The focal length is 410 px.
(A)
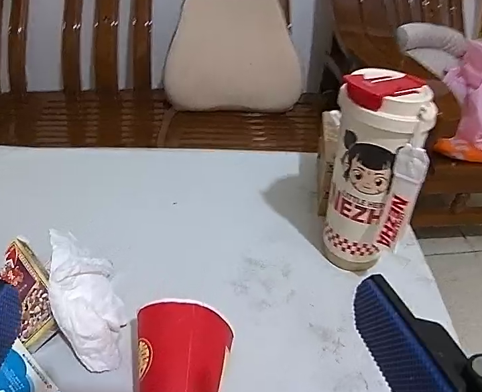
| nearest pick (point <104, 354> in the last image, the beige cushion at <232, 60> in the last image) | point <104, 354> in the last image |
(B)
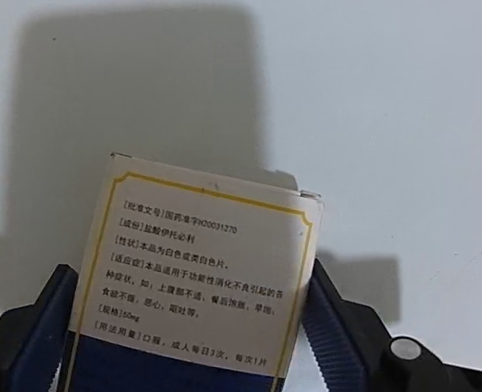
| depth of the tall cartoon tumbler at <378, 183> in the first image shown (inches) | 13.5 |
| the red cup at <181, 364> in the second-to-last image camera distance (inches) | 10.4 |
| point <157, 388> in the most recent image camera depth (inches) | 3.7 |
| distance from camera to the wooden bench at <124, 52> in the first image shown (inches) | 51.1 |
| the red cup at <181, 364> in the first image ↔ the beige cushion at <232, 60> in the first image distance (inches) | 41.0 |
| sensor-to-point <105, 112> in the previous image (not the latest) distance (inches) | 48.3 |
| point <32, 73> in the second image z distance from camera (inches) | 5.6 |
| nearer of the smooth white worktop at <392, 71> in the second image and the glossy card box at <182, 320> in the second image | glossy card box |
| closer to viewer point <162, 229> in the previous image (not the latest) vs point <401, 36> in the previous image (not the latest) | point <162, 229> in the previous image (not the latest) |
